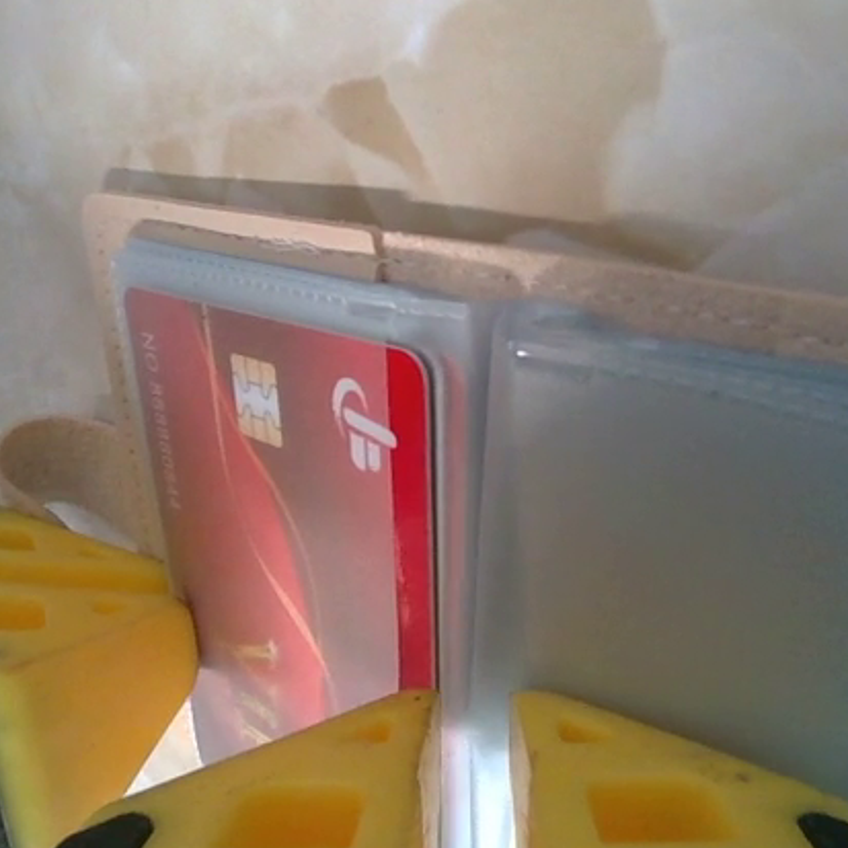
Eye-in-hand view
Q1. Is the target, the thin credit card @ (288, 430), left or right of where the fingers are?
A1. I'm going with left.

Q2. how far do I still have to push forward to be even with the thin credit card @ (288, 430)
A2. The thin credit card @ (288, 430) is 18 mm ahead.

